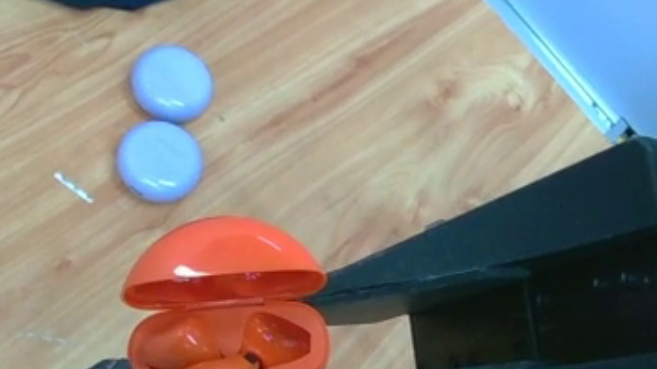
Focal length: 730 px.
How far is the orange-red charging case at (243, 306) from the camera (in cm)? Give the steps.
Real span ≈ 4.2 cm
Endpoints: (131, 306), (309, 306)
Span in the image = 309 - 131 = 178 px
Depth = focal length * real span / span in the image = 730 * 4.2 / 178 = 17.2 cm
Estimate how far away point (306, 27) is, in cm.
51.9
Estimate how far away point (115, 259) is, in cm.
41.5
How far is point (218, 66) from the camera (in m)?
0.481
